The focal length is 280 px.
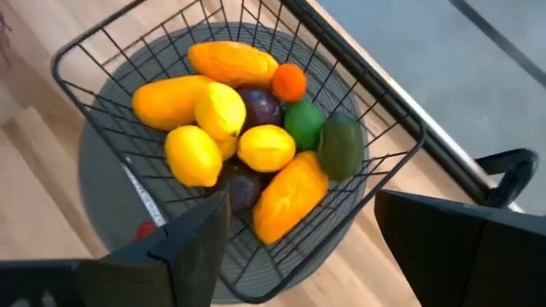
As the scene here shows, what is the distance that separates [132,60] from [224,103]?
18.8 cm

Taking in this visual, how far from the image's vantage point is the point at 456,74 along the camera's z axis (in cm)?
141.0

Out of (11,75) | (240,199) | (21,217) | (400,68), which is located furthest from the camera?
(400,68)

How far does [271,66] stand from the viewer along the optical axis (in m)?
0.344

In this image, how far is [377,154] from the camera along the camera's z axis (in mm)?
379

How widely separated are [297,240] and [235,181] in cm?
11.6

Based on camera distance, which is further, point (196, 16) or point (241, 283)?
point (196, 16)

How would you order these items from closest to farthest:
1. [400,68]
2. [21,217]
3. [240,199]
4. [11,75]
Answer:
[240,199], [21,217], [11,75], [400,68]

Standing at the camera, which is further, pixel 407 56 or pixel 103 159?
pixel 407 56

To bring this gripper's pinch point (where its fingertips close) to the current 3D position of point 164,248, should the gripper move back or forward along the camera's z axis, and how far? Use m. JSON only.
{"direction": "back", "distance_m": 0.047}

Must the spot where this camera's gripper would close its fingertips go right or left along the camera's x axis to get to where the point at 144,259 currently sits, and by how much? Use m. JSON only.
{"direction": "left", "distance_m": 0.038}

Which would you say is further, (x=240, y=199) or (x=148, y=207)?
(x=148, y=207)

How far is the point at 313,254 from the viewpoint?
8.85 inches

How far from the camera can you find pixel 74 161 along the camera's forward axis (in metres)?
0.347

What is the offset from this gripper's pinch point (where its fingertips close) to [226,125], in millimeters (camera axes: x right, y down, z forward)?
(-64, -49, 179)

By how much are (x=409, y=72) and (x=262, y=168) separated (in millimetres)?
1351

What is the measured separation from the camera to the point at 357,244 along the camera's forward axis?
353 mm

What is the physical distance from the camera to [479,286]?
0.194 feet

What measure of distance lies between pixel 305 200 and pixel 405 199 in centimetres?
22.3

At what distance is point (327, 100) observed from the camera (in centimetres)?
38.9

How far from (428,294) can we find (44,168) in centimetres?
42.6

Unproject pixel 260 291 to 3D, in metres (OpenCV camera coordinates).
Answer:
(-0.021, 0.163, 0.329)

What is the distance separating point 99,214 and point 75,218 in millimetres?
28

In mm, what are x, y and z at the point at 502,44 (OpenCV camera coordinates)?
(1211, -594, 1481)

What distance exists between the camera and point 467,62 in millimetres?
1435

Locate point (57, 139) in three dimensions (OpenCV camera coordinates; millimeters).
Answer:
(-283, -20, 351)

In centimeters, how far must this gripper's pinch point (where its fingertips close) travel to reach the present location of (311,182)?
20.4
